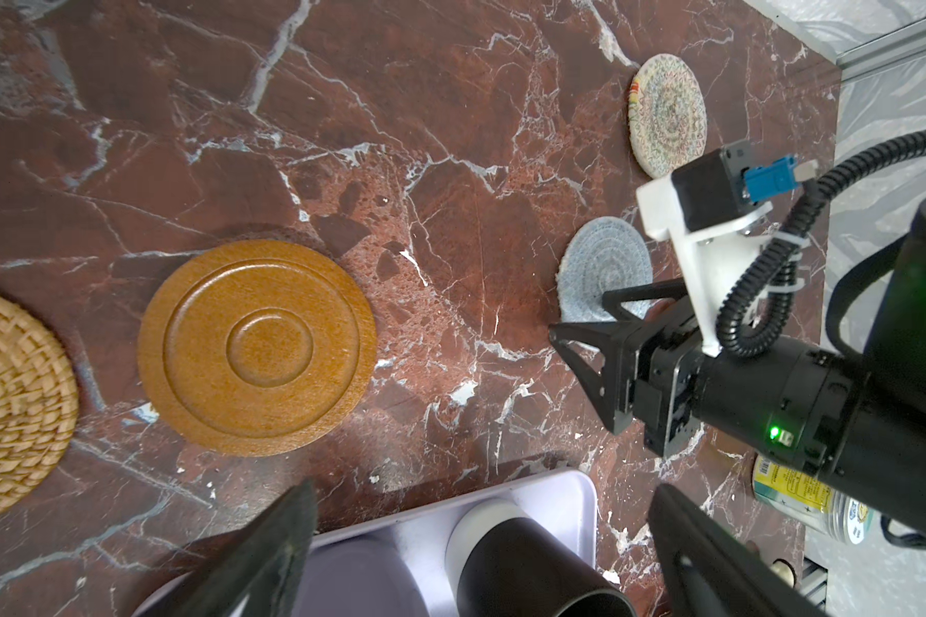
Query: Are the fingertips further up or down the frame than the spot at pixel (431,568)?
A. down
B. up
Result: B. up
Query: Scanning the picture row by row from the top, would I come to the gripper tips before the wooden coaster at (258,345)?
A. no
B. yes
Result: A. no
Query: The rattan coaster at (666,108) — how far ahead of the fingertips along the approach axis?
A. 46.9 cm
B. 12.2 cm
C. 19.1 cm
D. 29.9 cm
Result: D. 29.9 cm
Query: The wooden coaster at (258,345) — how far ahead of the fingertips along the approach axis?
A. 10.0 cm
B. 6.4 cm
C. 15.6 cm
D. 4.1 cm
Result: A. 10.0 cm
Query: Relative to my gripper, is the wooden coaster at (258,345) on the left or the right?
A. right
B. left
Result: B. left
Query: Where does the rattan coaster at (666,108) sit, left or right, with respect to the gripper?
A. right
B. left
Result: A. right
